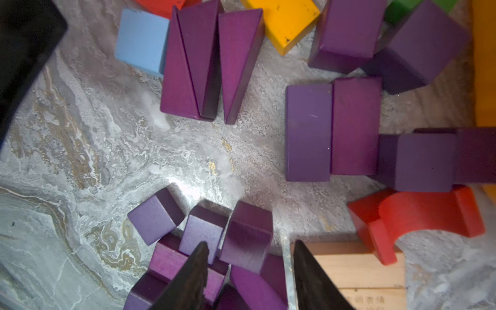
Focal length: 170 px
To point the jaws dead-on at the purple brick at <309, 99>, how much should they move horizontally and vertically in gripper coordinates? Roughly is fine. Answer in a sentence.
To line the gripper up with the purple brick at <309, 99> in its own frame, it should move 4 centimetres to the right and 7 centimetres up.
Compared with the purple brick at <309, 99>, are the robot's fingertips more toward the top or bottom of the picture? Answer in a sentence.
The robot's fingertips are closer to the bottom edge than the purple brick at <309, 99>.
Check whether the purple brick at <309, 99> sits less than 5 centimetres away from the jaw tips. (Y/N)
N.
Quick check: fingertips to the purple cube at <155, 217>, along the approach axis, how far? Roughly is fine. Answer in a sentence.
In the pointing direction, the distance still to close between the jaws and the purple cube at <155, 217> is 4 centimetres.
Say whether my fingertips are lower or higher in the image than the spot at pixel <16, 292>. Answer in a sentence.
The fingertips are higher in the image.
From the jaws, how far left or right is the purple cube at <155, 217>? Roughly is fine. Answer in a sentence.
Seen from the wrist camera, the purple cube at <155, 217> is offset from the fingertips by 7 centimetres to the left.
